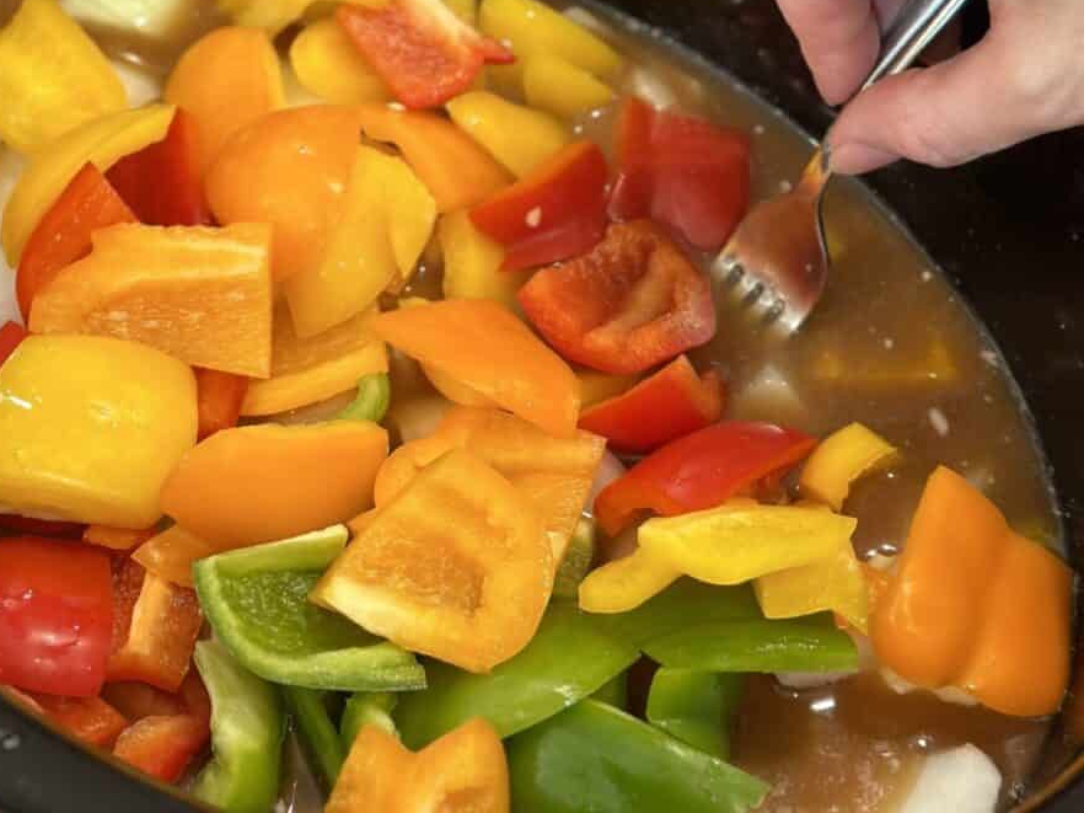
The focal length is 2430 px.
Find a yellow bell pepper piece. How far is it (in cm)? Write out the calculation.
Pixel: (714, 550)
Endpoints: (580, 586), (851, 517)
Size in the image = sqrt((851 - 580)^2 + (586 - 517)^2) = 280 px
True size ≈ 5.7 cm
Depth = focal length * true size / size in the image = 2430 * 5.7 / 280 = 49.5 cm
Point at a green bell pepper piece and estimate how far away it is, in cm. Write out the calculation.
Pixel: (519, 680)
Endpoints: (398, 728), (634, 643)
Size in the image = sqrt((634 - 398)^2 + (728 - 643)^2) = 251 px
True size ≈ 5.0 cm
Depth = focal length * true size / size in the image = 2430 * 5.0 / 251 = 48.4 cm
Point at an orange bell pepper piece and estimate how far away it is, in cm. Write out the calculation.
Pixel: (977, 604)
Endpoints: (922, 496), (1035, 715)
Size in the image = sqrt((1035 - 922)^2 + (715 - 496)^2) = 246 px
True size ≈ 5.2 cm
Depth = focal length * true size / size in the image = 2430 * 5.2 / 246 = 51.4 cm
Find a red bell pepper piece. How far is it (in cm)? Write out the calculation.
Pixel: (701, 470)
Endpoints: (595, 511), (814, 438)
Size in the image = sqrt((814 - 595)^2 + (511 - 438)^2) = 231 px
True size ≈ 5.0 cm
Depth = focal length * true size / size in the image = 2430 * 5.0 / 231 = 52.6 cm
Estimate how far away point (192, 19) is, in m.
0.632
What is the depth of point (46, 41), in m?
0.593
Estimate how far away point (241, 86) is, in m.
0.589
